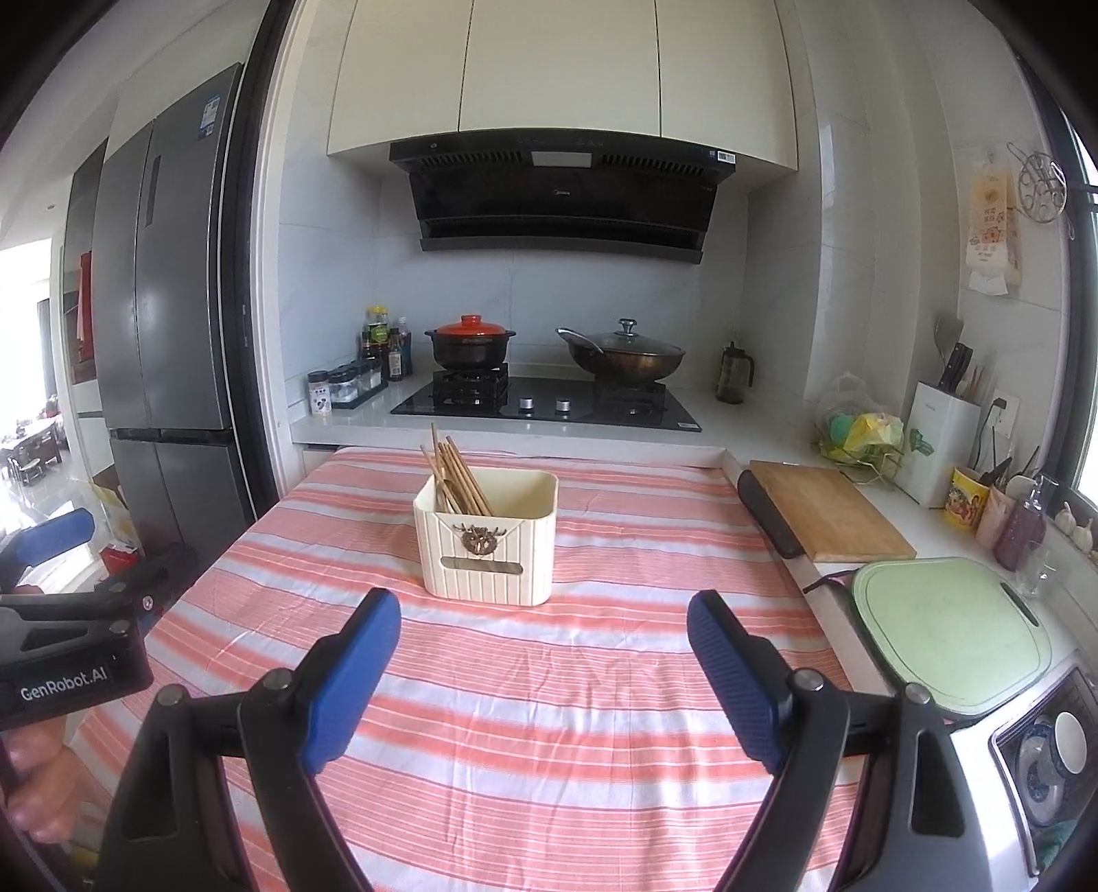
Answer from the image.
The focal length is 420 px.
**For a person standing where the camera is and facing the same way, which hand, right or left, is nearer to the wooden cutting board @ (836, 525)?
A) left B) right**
B) right

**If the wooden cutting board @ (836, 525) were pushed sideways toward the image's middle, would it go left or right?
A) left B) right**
A) left

